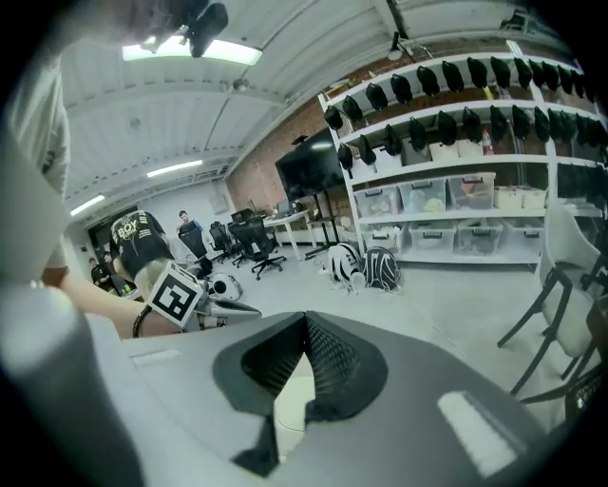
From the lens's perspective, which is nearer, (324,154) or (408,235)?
(408,235)

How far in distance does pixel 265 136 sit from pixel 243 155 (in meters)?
0.876

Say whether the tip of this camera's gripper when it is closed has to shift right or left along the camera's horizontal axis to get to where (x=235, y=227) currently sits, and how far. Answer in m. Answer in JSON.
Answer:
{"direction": "left", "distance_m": 0.955}

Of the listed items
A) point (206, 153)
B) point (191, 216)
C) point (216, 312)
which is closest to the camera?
point (216, 312)

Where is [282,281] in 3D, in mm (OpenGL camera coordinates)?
(-334, -557, -1958)

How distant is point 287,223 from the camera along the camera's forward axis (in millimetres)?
2223

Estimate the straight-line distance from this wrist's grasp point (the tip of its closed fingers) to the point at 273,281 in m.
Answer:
2.045

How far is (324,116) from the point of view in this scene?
1.110 m

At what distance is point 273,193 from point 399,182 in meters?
2.570

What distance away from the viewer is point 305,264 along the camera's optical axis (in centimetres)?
221.7

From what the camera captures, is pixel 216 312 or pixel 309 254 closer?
pixel 216 312

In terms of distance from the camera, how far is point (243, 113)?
1.946 metres

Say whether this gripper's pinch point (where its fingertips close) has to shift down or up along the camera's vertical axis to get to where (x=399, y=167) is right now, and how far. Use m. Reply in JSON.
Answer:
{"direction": "up", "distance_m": 0.674}

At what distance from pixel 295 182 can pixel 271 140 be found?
4.425 ft

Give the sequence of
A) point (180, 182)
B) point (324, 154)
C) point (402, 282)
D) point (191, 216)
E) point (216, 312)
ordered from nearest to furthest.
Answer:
point (216, 312), point (402, 282), point (324, 154), point (180, 182), point (191, 216)

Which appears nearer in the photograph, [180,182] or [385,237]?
[385,237]

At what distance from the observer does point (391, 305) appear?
3.327 ft

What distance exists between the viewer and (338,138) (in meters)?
1.203

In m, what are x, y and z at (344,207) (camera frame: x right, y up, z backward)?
(0.595, 0.526, -2.174)

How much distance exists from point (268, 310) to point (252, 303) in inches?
12.49

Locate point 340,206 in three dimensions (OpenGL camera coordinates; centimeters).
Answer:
(54.3, 54.9, -221.1)

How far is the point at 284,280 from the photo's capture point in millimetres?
1954

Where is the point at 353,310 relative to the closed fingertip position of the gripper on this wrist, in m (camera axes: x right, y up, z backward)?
(0.410, -0.535, -1.012)

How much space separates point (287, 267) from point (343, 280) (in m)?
1.149

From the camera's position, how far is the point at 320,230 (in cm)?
263.7

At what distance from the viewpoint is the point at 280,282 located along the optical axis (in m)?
1.915

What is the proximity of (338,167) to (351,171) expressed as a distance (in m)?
0.252
